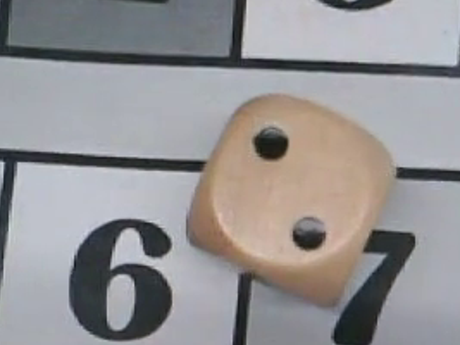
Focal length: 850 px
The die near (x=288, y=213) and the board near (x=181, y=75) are 4.8 centimetres apart.
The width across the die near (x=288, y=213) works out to 2.9 centimetres.
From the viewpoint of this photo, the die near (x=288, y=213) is 13.4 centimetres away.
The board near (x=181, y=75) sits 16.7 centimetres from the camera.
